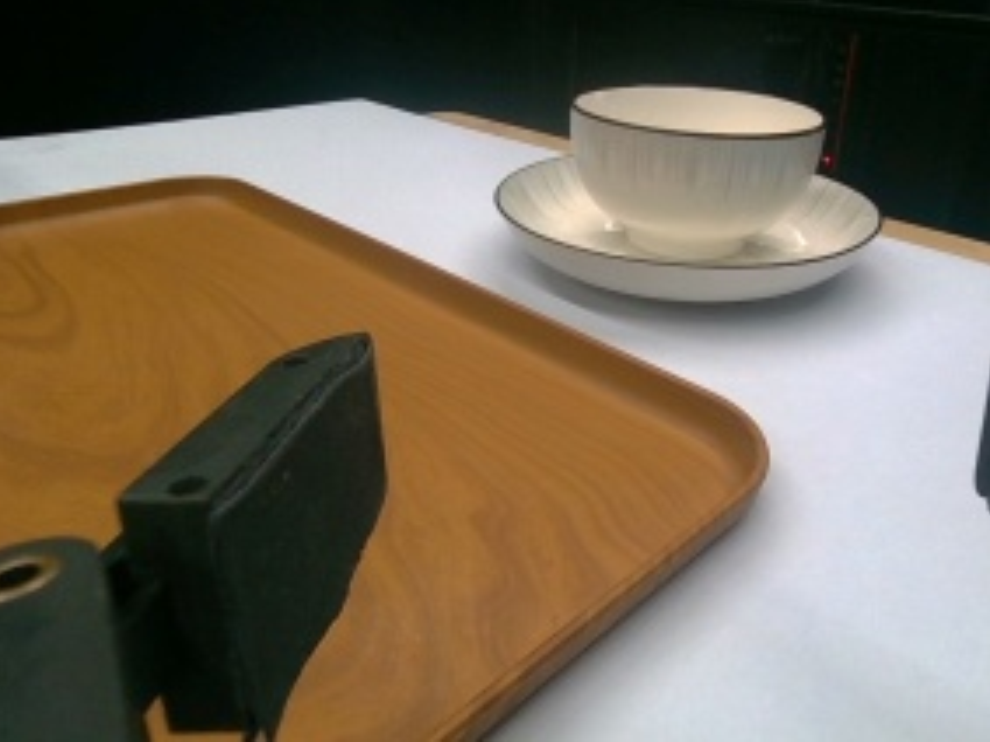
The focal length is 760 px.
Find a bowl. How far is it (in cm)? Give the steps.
Location: (694, 155)
Edge pixels: (578, 171), (813, 171)
Apparent size = 813 - 578 = 235 px
Real size ≈ 10.1 cm
Depth = focal length × real size / apparent size = 760 × 10.1 / 235 = 32.7 cm
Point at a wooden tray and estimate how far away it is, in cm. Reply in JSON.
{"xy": [82, 313], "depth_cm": 28.7}
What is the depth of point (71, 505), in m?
0.19
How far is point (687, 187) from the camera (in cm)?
30.8
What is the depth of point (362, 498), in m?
0.09
